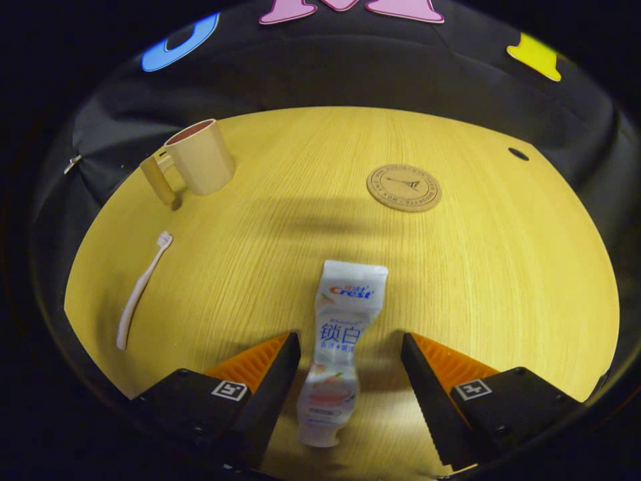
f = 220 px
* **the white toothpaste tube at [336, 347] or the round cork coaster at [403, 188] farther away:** the round cork coaster
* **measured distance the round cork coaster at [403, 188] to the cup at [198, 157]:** 26.0 centimetres
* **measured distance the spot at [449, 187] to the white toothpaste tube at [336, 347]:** 24.6 centimetres
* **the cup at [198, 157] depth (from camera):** 22.2 centimetres
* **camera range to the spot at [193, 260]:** 20.8 centimetres
